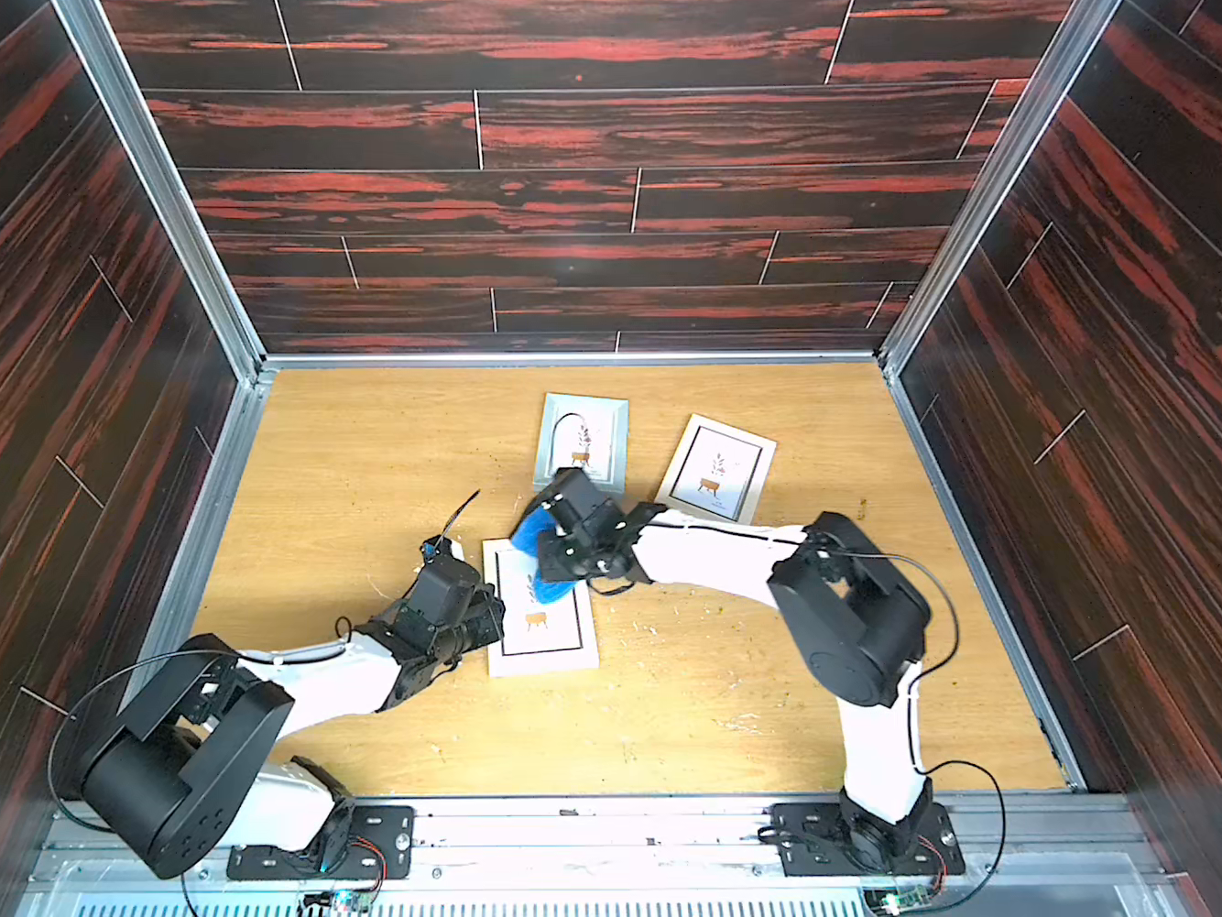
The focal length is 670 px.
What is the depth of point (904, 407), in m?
1.22
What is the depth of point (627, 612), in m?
0.93
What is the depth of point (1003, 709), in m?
0.85
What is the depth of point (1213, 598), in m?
0.66
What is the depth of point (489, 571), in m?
0.95
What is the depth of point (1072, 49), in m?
0.82
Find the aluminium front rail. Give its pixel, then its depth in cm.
(509, 856), 75.1 cm
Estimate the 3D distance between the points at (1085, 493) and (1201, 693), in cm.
23.3
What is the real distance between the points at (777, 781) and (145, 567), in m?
0.88
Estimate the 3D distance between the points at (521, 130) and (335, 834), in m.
0.85
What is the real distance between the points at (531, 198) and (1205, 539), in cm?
86.9
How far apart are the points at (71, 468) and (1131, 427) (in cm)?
122.1
